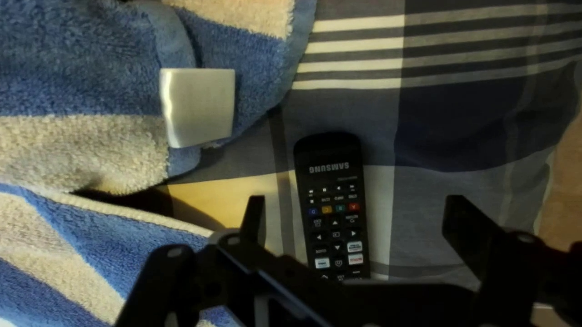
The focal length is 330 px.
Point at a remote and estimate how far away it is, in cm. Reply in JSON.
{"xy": [335, 200], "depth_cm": 21.4}
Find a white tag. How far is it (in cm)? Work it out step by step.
Location: (198, 107)
Edges: (197, 68), (197, 145)
Span in pixels = 145 - 68 = 77 px
Physical span: about 3.6 cm
Distance from the camera = focal length * physical span / span in pixels = 330 * 3.6 / 77 = 15.4 cm
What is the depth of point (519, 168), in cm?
22.1
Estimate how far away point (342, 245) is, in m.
0.227
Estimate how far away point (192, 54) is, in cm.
15.6
